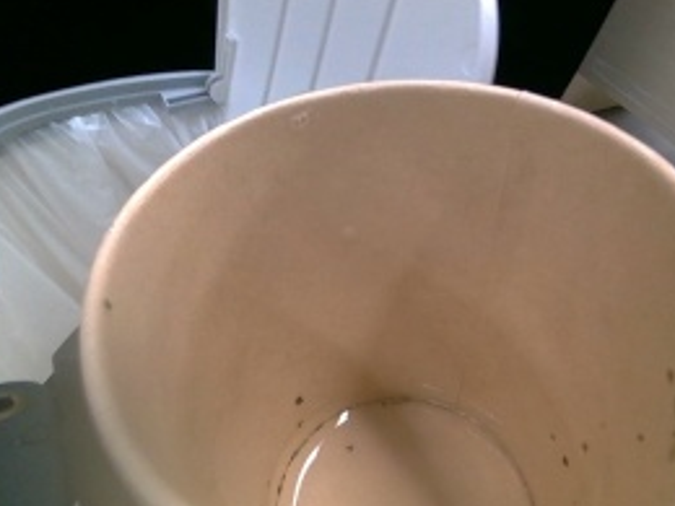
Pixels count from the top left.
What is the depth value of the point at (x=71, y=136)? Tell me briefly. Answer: Around 273 millimeters.
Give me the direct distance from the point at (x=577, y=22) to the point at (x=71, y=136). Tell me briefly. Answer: The distance is about 1226 millimeters.
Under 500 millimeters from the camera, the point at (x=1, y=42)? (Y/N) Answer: N
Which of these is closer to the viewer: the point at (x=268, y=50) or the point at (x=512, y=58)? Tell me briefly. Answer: That's the point at (x=268, y=50).
